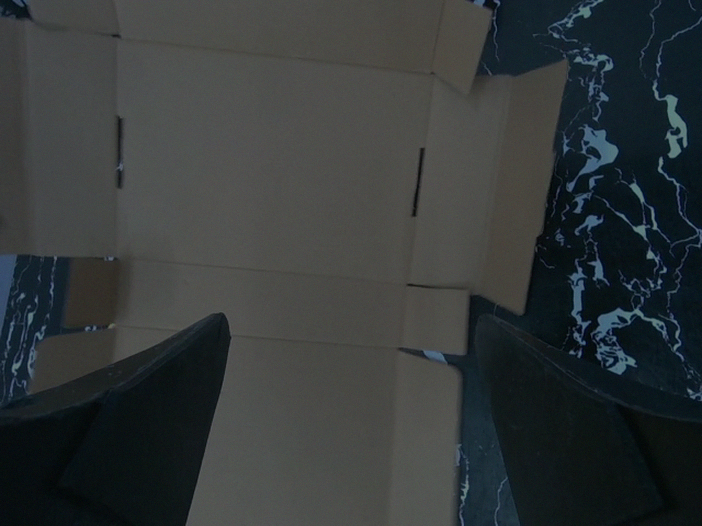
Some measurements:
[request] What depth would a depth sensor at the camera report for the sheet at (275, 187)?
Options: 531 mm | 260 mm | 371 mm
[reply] 371 mm
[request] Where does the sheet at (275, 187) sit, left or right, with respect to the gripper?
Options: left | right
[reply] left
